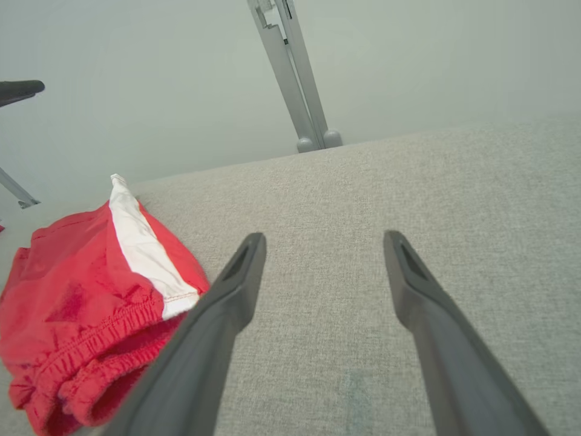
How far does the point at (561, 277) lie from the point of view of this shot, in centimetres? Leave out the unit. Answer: 15.6
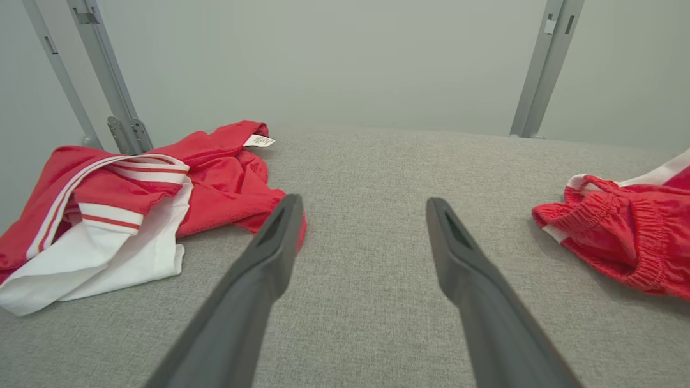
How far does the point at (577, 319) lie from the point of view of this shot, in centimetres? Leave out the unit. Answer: 19.4
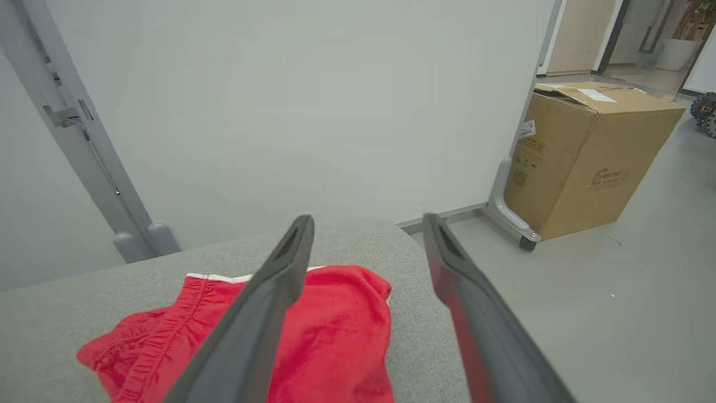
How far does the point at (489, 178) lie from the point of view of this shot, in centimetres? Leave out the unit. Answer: 86.3
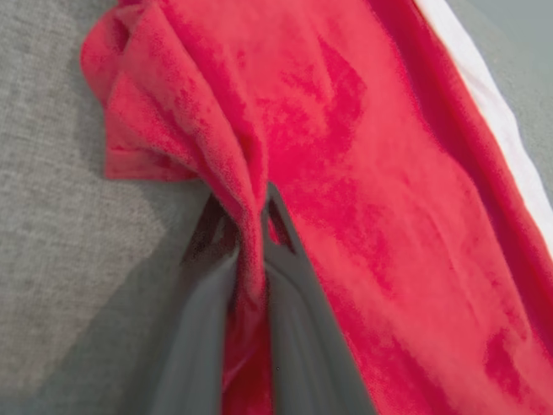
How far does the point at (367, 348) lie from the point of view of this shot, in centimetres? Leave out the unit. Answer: 11.6
